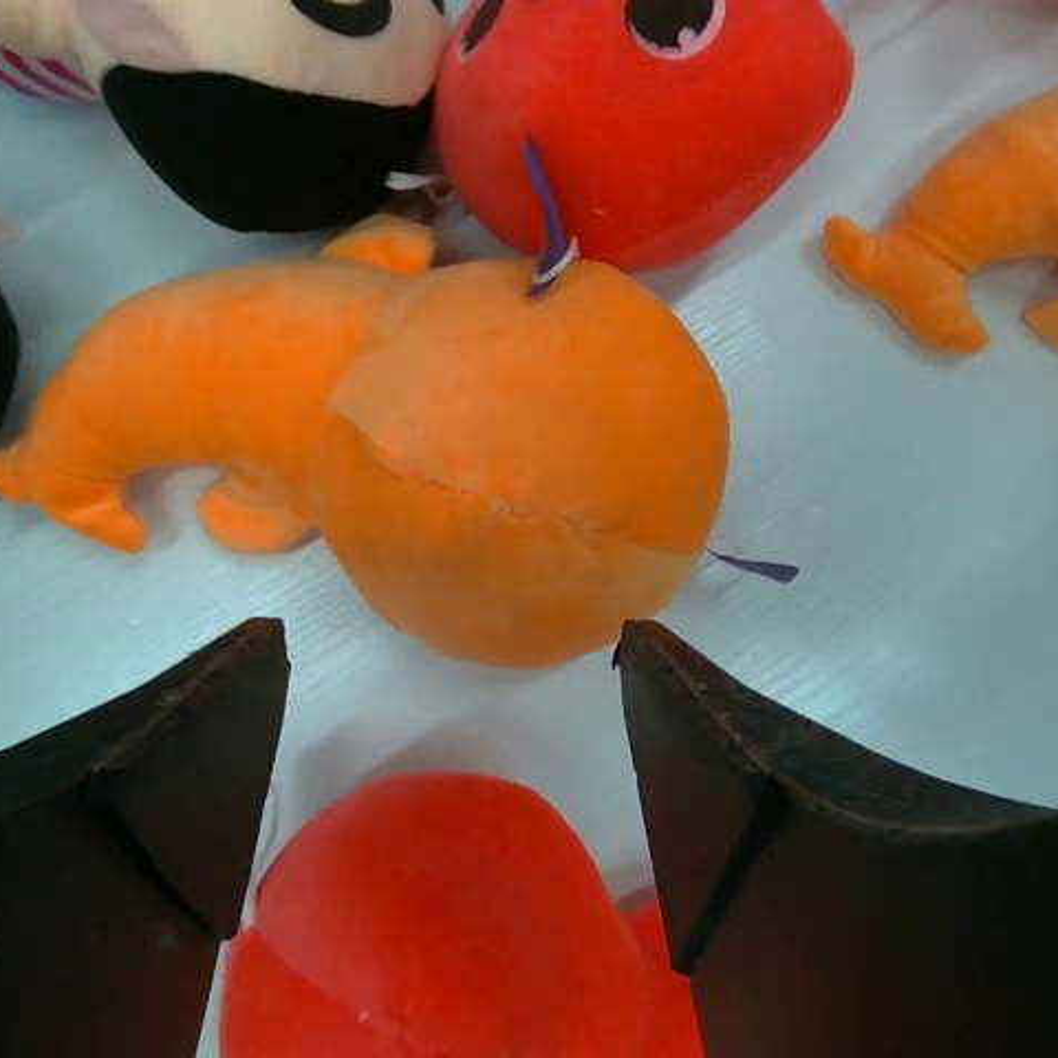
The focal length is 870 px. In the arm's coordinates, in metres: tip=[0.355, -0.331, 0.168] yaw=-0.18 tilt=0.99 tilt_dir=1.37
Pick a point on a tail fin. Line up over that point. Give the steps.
Tail fin: at (898, 270)
Where the gripper would land: (457, 633)
Gap right in the image ~ 0.149 m
Gap up in the image ~ 0.120 m
Image right, in the arm's axes = (cos(yaw), sin(yaw)) = (cos(-0.18), sin(-0.18)) = (0.984, -0.179)
Image up, in the arm's axes = (-sin(yaw), cos(yaw)) = (0.179, 0.984)
Move = gap right * image right + gap up * image up = 0.149 * (0.984, -0.179) + 0.120 * (0.179, 0.984) = (0.168, 0.091) m
Goal = tip + move = (0.355, -0.331) + (0.168, 0.091) = (0.523, -0.240) m
Length of the move = sqrt(0.168**2 + 0.091**2) = 0.191 m
Lined up to begin with (within 0.02 m)? 0.191 >= 0.02, so no
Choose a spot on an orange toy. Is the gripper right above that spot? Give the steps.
Orange toy: at (505, 450)
Where the gripper would land: (457, 633)
Gap right in the image ~ 0.012 m
Gap up in the image ~ 0.044 m
Image right, in the arm's axes = (cos(yaw), sin(yaw)) = (cos(-0.18), sin(-0.18)) = (0.984, -0.179)
Image up, in the arm's axes = (-sin(yaw), cos(yaw)) = (0.179, 0.984)
Move = gap right * image right + gap up * image up = 0.012 * (0.984, -0.179) + 0.044 * (0.179, 0.984) = (0.020, 0.041) m
Goal = tip + move = (0.355, -0.331) + (0.020, 0.041) = (0.375, -0.290) m
Length of the move = sqrt(0.020**2 + 0.041**2) = 0.046 m
Lined up (within 0.02 m)? 0.046 >= 0.02, so no
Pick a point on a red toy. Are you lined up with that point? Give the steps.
Red toy: at (671, 111)
Where the gripper would land: (457, 633)
Gap right in the image ~ 0.053 m
Gap up in the image ~ 0.127 m
Image right, in the arm's axes = (cos(yaw), sin(yaw)) = (cos(-0.18), sin(-0.18)) = (0.984, -0.179)
Image up, in the arm's axes = (-sin(yaw), cos(yaw)) = (0.179, 0.984)
Move = gap right * image right + gap up * image up = 0.053 * (0.984, -0.179) + 0.127 * (0.179, 0.984) = (0.075, 0.115) m
Goal = tip + move = (0.355, -0.331) + (0.075, 0.115) = (0.430, -0.216) m
Length of the move = sqrt(0.075**2 + 0.115**2) = 0.137 m
Lined up (within 0.02 m)? 0.137 >= 0.02, so no
